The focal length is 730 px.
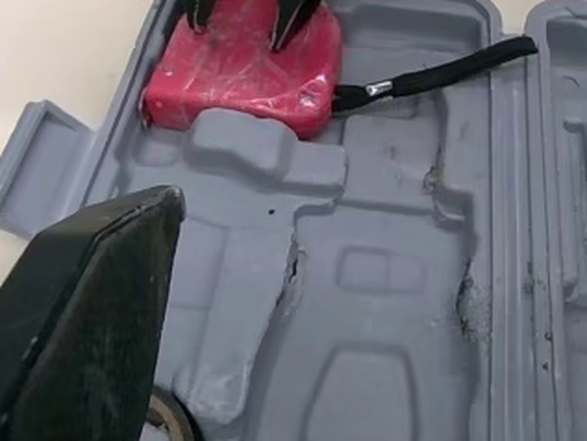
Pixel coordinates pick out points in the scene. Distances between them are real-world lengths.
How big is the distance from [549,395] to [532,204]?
0.177 feet

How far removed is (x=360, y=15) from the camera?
0.823 feet

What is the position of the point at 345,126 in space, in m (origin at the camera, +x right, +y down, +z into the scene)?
(0.017, -0.030, 0.236)

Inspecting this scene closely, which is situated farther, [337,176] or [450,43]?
[450,43]

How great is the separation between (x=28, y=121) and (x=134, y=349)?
0.467 feet

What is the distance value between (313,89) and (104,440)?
0.16 meters

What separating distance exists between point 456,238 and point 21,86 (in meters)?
0.16

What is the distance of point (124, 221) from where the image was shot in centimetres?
8.5

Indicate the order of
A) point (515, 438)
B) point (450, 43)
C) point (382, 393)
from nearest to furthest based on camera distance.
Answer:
1. point (515, 438)
2. point (382, 393)
3. point (450, 43)

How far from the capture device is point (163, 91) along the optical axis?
0.753 feet

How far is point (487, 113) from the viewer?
0.724 ft

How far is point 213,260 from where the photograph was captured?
21.2 centimetres

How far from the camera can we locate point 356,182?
224mm

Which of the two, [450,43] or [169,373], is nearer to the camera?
[169,373]

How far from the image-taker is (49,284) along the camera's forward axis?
0.07 m

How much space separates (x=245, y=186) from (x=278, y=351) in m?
0.05

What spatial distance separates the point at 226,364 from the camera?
18.8 centimetres

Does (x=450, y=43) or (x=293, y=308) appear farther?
(x=450, y=43)

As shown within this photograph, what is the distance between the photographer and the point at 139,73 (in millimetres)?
236

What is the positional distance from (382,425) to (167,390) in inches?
2.14

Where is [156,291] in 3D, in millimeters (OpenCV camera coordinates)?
(-17, 9, 94)

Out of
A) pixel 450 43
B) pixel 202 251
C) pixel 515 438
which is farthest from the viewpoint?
pixel 450 43

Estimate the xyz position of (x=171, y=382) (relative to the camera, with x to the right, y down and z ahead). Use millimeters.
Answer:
(-30, 40, 193)
